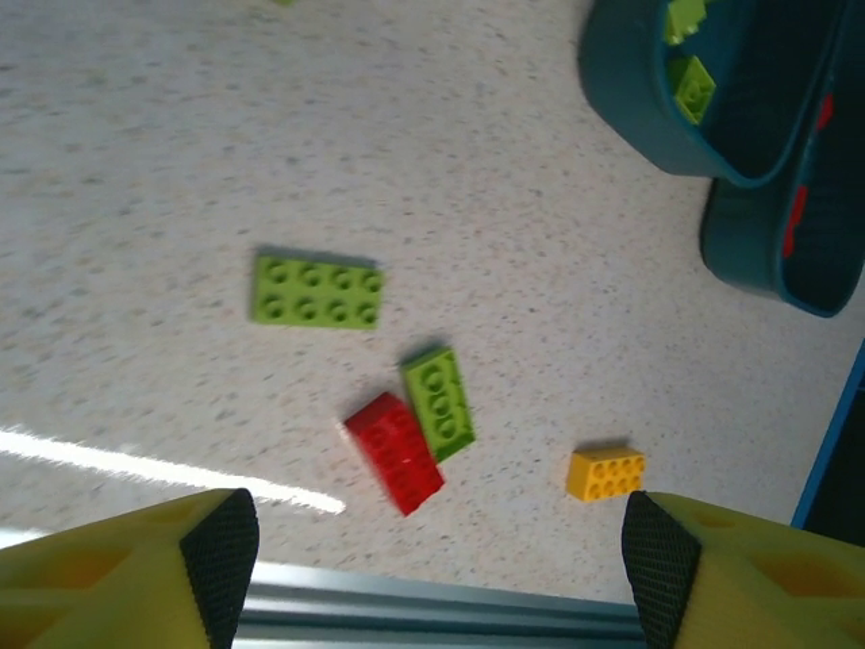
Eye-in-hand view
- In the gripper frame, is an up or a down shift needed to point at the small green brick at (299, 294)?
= down
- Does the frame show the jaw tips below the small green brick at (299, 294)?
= yes
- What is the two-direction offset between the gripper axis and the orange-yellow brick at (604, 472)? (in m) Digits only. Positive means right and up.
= +0.121, -0.200
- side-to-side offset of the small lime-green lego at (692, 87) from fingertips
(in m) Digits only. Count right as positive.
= +0.167
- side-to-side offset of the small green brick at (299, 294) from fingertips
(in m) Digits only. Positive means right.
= -0.067
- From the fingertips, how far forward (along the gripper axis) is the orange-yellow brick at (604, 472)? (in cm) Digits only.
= 22.9
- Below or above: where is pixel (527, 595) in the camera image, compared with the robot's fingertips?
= below
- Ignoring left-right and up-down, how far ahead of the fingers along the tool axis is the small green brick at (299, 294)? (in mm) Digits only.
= 159
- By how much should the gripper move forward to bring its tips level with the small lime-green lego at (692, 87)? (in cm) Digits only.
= 31.9
